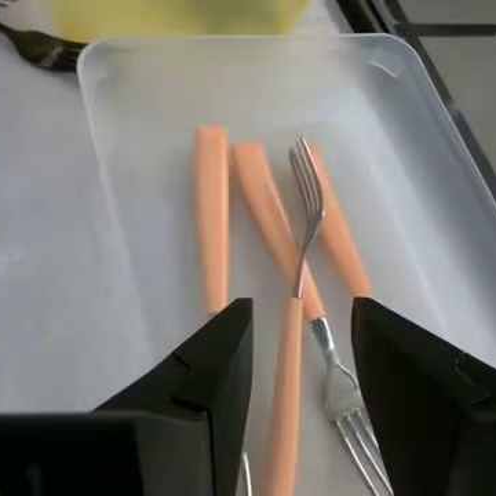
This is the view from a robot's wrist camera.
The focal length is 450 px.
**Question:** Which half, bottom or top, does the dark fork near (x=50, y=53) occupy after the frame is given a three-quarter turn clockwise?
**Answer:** bottom

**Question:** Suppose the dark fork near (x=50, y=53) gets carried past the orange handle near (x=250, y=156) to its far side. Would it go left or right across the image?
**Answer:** right

